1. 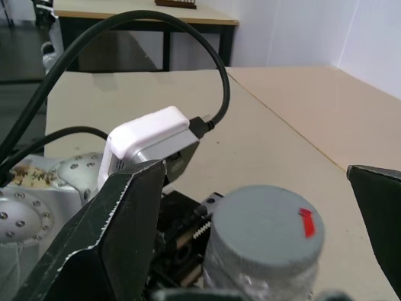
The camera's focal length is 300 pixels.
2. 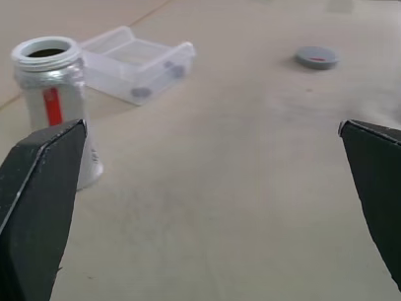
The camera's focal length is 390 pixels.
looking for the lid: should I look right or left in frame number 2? left
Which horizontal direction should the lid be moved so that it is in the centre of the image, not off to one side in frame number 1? left
